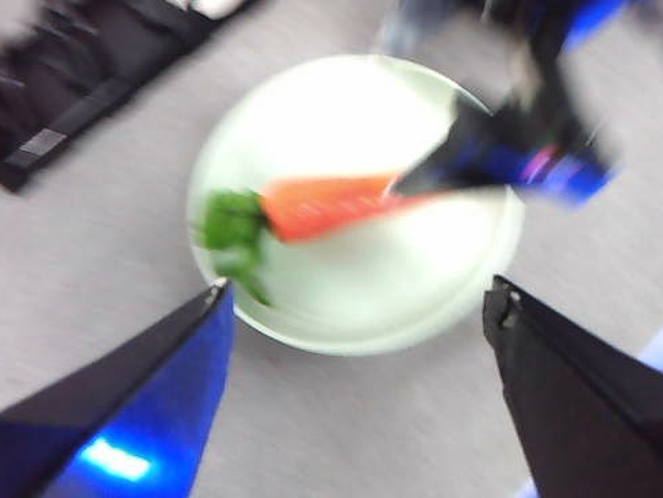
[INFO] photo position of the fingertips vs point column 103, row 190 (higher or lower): lower
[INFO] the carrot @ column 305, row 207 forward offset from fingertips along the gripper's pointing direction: 8.7 inches
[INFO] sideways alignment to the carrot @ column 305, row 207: left: 1.3 inches
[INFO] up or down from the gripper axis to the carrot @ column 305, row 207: down
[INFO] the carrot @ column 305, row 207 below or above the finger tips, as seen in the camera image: above
